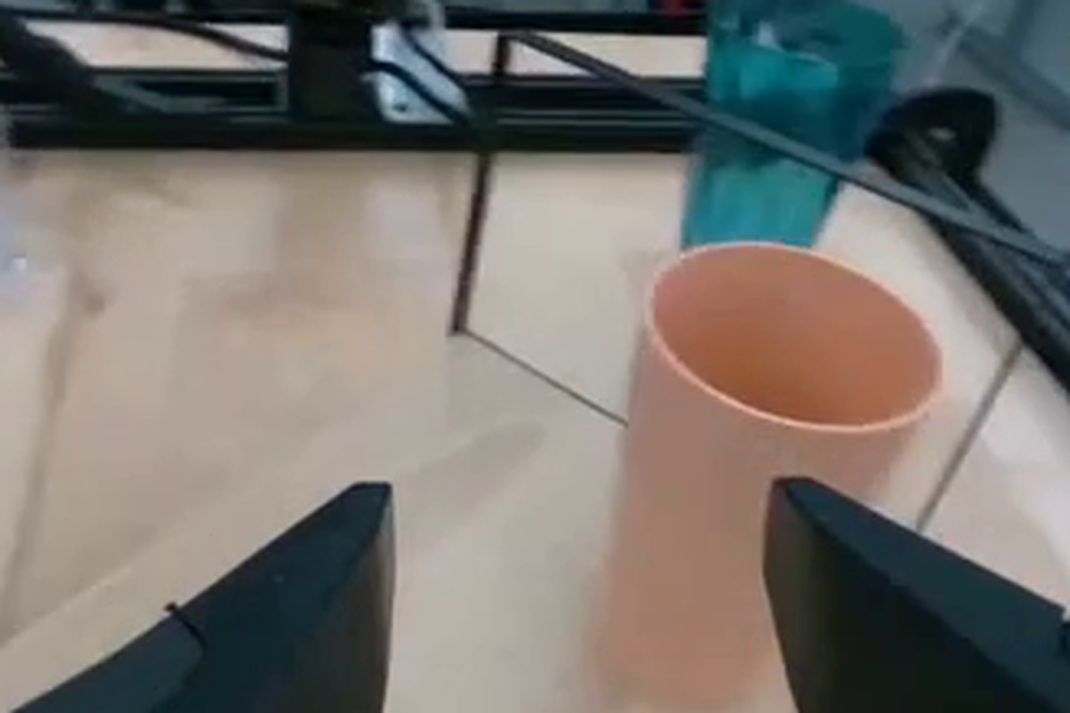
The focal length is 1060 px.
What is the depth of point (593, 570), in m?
0.364
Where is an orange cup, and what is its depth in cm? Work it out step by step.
Location: (786, 371)
Endpoints: (602, 645), (841, 266)
Apparent span = √((841 - 602)² + (645 - 266)²) = 448 px
True span ≈ 14.0 cm
Depth = focal length × true span / apparent span = 1060 × 14.0 / 448 = 33.1 cm
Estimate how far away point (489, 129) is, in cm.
43.6
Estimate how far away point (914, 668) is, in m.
0.076
